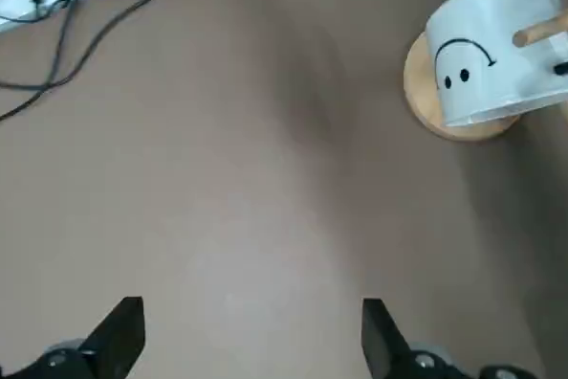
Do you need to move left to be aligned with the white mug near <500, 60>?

no

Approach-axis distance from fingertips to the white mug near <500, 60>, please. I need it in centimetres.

11.0 centimetres

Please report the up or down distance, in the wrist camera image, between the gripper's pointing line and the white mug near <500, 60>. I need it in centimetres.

up by 12.0 centimetres

